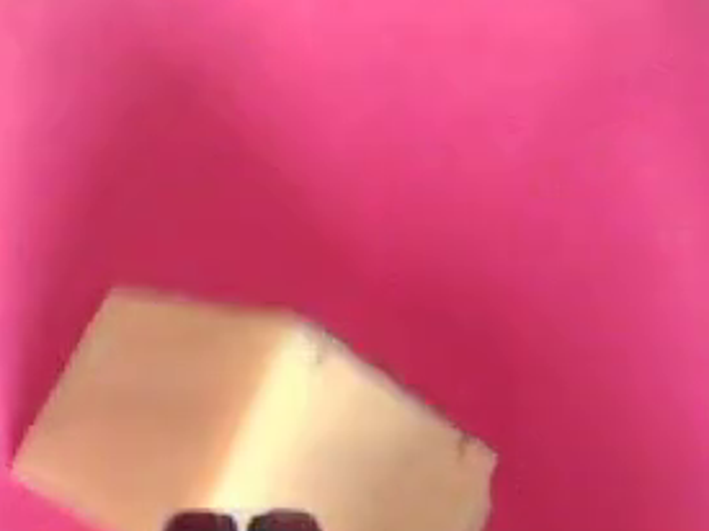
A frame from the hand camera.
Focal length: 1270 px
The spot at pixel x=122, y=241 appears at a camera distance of 19.1 cm.
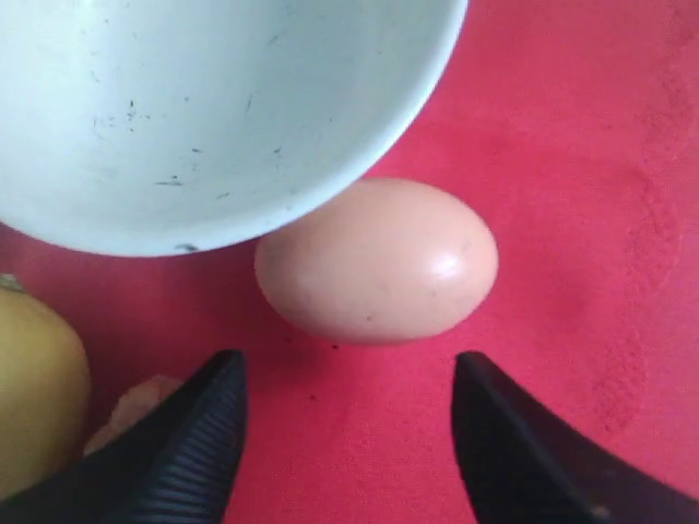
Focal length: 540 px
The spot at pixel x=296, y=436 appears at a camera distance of 14.7 cm.
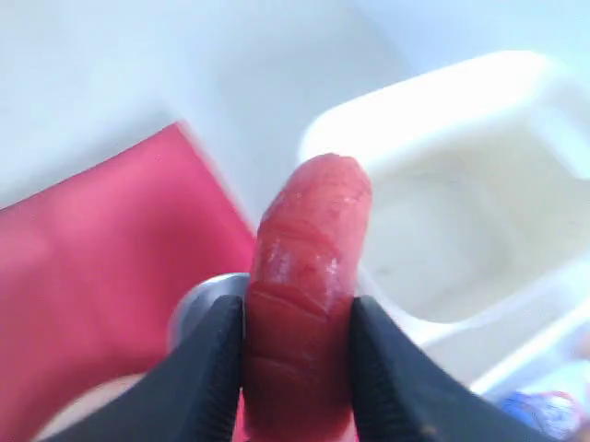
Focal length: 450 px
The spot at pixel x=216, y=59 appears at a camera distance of 52.9 cm.
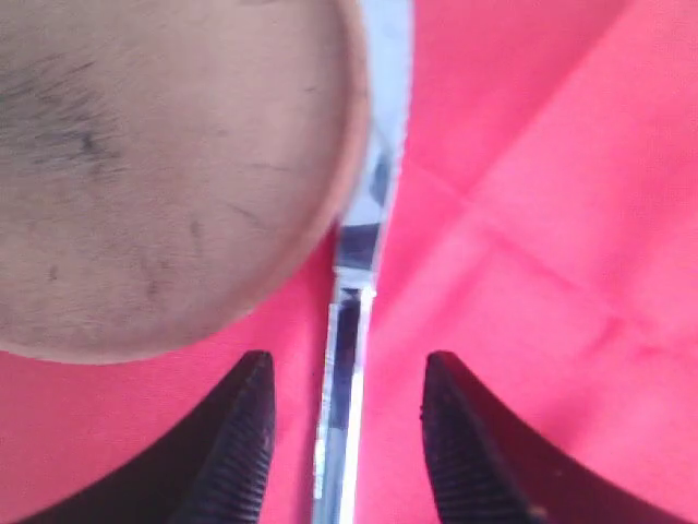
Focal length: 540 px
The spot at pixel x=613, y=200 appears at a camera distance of 14.1 cm.
